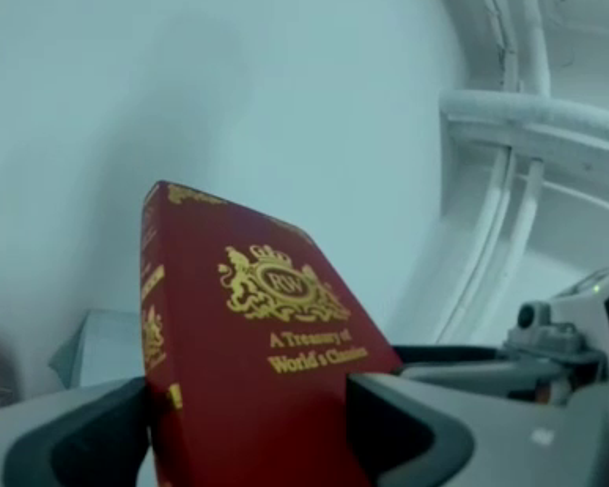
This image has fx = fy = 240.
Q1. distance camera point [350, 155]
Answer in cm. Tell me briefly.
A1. The camera's distance to point [350, 155] comes out to 75.7 centimeters.

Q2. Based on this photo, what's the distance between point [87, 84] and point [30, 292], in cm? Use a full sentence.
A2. A straight line from point [87, 84] to point [30, 292] would be 42.2 centimeters long.

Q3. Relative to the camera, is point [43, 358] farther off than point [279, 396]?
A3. Yep

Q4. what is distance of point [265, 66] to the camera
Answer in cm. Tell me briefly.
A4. The camera sees point [265, 66] at a depth of 49.8 centimeters.

